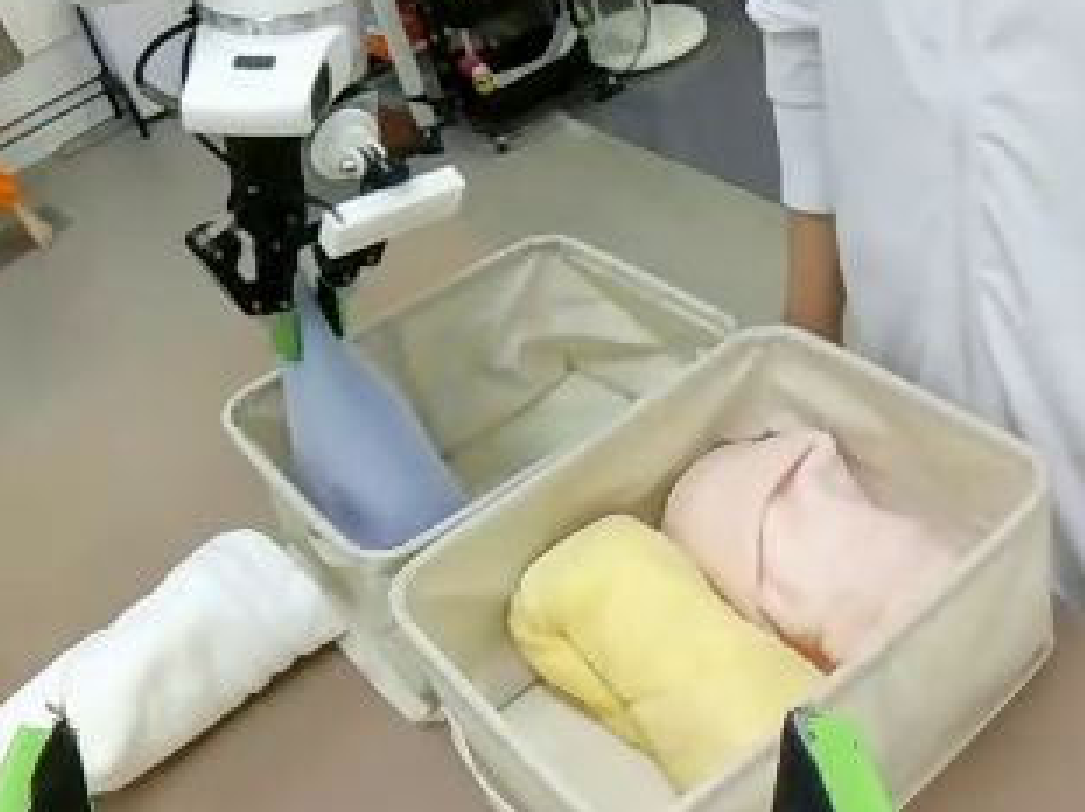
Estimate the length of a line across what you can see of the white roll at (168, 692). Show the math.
Physical size ≈ 9.2 cm
Endpoints: (116, 617), (200, 737)
Size in the image = sqrt((200 - 116)^2 + (737 - 617)^2) = 146 px
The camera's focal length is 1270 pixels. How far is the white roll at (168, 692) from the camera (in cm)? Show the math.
Distance = focal length * physical size / size in the image = 1270 * 9.2 / 146 = 80.0 cm
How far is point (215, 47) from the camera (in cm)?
60.5
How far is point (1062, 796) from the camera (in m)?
0.56
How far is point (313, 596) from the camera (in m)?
0.79
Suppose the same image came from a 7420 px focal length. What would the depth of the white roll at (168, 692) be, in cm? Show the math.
Distance = focal length * physical size / size in the image = 7420 * 9.2 / 146 = 467.6 cm
